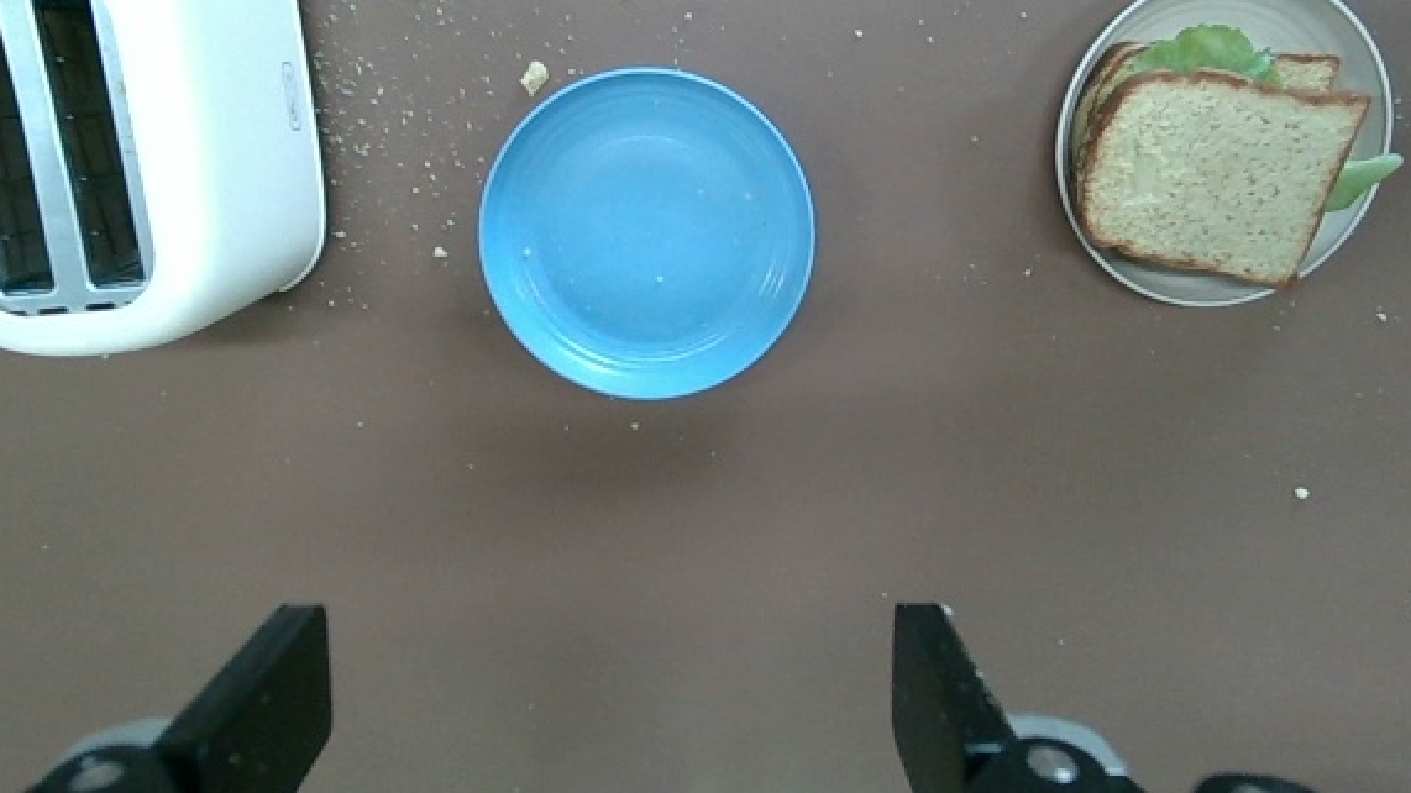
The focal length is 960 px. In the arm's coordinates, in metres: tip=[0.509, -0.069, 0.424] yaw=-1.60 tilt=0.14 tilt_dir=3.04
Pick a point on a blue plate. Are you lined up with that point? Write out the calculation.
Blue plate: pixel (648, 216)
Spot straight below the gripper: (664, 208)
Gap right in the picture ≈ -0.010 m
Gap up in the picture ≈ -0.004 m
Picture right, in the arm's axes = (cos(yaw), sin(yaw)) = (cos(-1.60), sin(-1.60)) = (-0.029, -1.000)
Picture up, in the arm's axes = (-sin(yaw), cos(yaw)) = (1.000, -0.029)
Move = gap right · picture right + gap up · picture up = -0.010 · (-0.029, -1.000) + (-0.004) · (1.000, -0.029) = (-0.004, 0.010) m
New position = tip + move = (0.509, -0.069) + (-0.004, 0.010) = (0.505, -0.059) m
Length of the move = √((-0.004)² + 0.010²) = 0.011 m
Lined up (within 0.02 m)? 0.011 < 0.02, so yes
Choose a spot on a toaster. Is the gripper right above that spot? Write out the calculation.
Toaster: pixel (92, 43)
Spot straight below the gripper: (664, 208)
Gap right in the picture ≈ -0.258 m
Gap up in the picture ≈ 0.104 m
Picture right, in the arm's axes = (cos(yaw), sin(yaw)) = (cos(-1.60), sin(-1.60)) = (-0.029, -1.000)
Picture up, in the arm's axes = (-sin(yaw), cos(yaw)) = (1.000, -0.029)
Move = gap right · picture right + gap up · picture up = -0.258 · (-0.029, -1.000) + 0.104 · (1.000, -0.029) = (0.111, 0.255) m
New position = tip + move = (0.509, -0.069) + (0.111, 0.255) = (0.620, 0.186) m
Length of the move = √(0.111² + 0.255²) = 0.278 m
Lined up (within 0.02 m)? 0.278 ≥ 0.02, so no
